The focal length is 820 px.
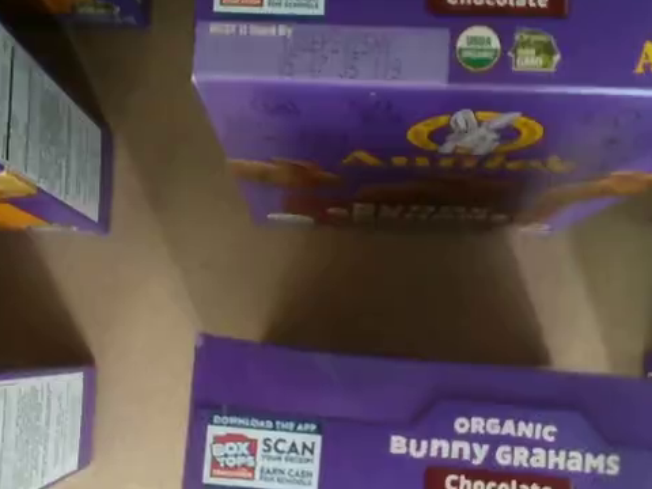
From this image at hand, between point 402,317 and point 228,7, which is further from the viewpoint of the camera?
point 402,317

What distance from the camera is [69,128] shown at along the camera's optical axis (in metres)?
0.320

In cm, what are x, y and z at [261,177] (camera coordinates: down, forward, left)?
(-2.2, 27.4, 2.2)

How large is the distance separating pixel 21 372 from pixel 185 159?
139 mm

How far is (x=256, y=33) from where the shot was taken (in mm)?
190

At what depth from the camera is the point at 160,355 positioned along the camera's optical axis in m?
0.374

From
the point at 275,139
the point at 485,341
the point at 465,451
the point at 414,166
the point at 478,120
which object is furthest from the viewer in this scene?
the point at 485,341

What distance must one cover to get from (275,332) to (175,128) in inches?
4.16

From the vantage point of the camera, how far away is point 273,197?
0.307m

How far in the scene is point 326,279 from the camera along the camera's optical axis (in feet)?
1.242

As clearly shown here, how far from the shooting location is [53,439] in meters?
0.313

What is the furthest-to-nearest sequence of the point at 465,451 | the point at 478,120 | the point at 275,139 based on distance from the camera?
the point at 275,139 > the point at 478,120 > the point at 465,451

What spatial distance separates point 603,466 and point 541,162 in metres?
0.099

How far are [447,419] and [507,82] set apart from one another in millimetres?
77

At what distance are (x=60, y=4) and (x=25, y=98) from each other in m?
0.112

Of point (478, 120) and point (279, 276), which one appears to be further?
point (279, 276)

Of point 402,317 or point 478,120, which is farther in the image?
point 402,317

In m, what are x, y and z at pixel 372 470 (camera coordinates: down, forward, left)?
(0.048, 0.172, -0.010)

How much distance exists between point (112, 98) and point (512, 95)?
241mm

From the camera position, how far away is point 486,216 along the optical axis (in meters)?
0.330

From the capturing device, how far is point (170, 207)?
380mm

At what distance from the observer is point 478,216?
0.331 metres

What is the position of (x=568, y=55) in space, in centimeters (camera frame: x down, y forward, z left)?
(-4.3, 19.1, -5.5)
